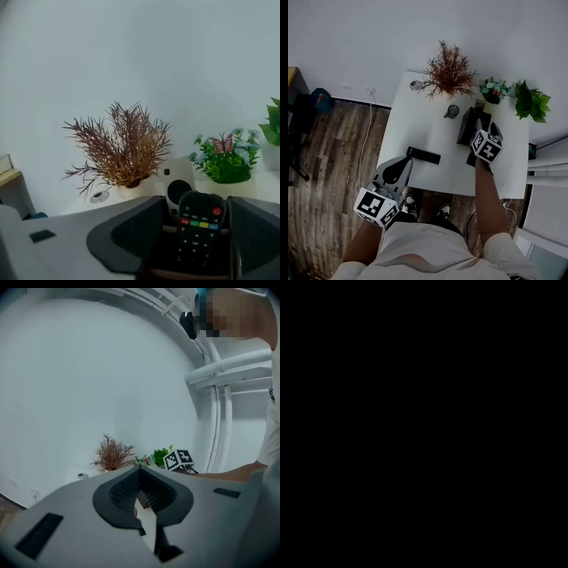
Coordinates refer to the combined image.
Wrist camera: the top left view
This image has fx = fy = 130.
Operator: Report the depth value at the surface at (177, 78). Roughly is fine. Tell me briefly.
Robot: Close to 13 inches.
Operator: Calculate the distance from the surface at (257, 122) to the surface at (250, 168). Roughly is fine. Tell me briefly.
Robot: Looks like 5 inches.
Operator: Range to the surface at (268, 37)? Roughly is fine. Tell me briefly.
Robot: Close to 7 inches.
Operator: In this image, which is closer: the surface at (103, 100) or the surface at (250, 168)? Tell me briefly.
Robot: The surface at (250, 168) is closer to the camera.
